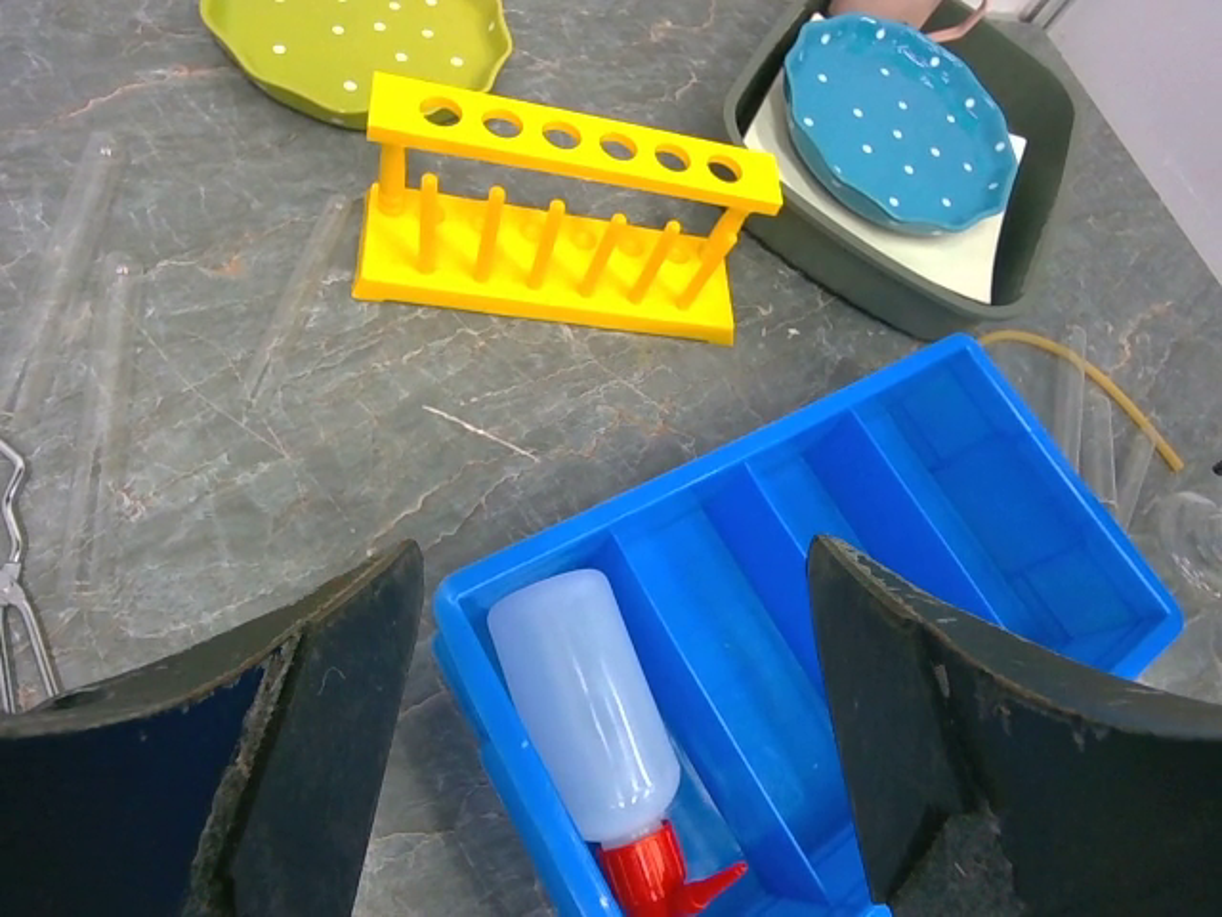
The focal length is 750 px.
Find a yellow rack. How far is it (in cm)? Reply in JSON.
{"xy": [434, 249], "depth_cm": 41.7}
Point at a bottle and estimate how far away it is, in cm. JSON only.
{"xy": [579, 688], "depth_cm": 31.4}
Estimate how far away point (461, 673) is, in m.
0.280
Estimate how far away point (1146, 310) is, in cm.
65.1
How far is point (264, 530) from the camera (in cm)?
35.9
